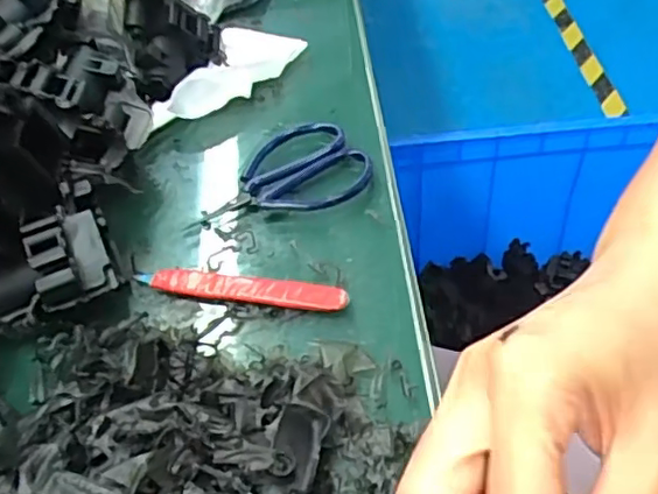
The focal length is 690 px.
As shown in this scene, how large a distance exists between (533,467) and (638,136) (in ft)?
3.396

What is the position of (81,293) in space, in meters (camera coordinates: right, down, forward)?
(-0.123, 0.023, 0.343)

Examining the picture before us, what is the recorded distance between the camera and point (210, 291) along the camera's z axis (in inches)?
14.55

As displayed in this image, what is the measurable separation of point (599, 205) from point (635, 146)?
143 millimetres

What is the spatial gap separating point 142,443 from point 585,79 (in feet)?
6.016

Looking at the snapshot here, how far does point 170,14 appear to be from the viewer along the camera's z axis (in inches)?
18.64

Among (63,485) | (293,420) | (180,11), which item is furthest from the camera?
(180,11)

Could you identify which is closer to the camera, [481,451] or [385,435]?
[481,451]

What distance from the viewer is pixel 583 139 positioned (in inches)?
43.16

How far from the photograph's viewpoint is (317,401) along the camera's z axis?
30.2 centimetres

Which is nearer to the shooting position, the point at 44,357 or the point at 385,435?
the point at 385,435

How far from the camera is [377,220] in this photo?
398 mm

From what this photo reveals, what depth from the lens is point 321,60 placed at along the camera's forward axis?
0.733 m

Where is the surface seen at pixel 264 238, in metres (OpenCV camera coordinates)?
(-0.037, -0.005, 0.399)

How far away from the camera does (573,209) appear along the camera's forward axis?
121.9 cm

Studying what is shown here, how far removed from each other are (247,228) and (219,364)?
96 mm

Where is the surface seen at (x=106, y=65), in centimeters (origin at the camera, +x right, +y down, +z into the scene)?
(-13.6, -11.1, 42.3)

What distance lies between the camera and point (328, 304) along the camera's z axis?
1.170ft

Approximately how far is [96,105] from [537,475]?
0.337 meters

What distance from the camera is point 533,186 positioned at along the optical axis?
3.866ft

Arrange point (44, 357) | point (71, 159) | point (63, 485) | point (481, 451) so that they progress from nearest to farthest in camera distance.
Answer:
point (481, 451), point (63, 485), point (44, 357), point (71, 159)

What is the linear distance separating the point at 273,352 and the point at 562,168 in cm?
92.5

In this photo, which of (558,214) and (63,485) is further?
(558,214)
